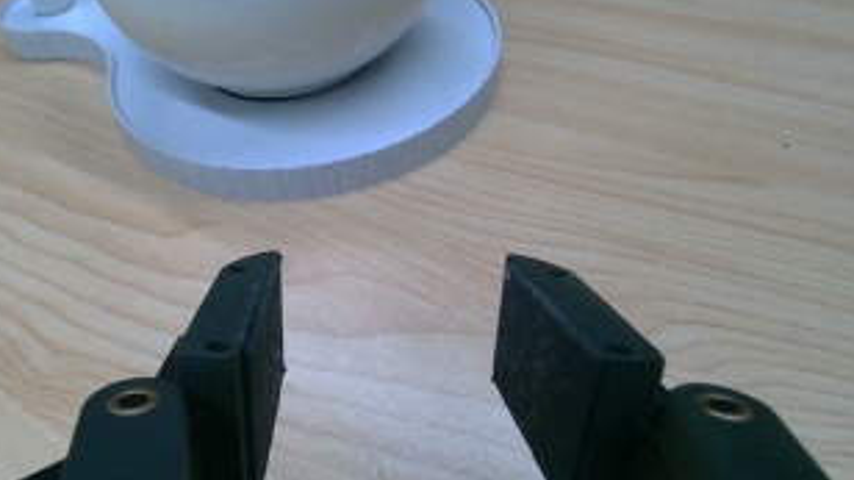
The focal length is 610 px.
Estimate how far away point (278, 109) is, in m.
0.231
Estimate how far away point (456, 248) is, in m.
0.197
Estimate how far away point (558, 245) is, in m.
0.194
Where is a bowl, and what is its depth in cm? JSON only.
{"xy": [267, 37], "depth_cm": 18.7}
